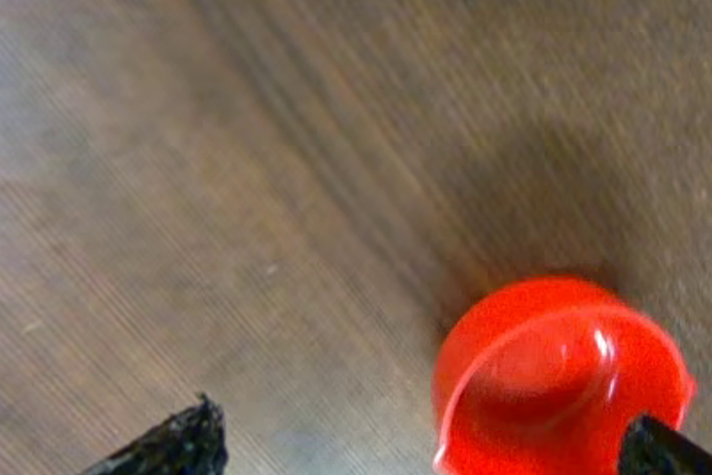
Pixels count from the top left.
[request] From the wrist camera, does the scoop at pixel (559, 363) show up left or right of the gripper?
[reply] right
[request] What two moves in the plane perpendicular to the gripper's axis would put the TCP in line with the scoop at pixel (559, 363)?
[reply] right: 3.5 cm and down: 2.5 cm
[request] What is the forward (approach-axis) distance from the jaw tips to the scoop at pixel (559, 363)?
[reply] 5.3 cm
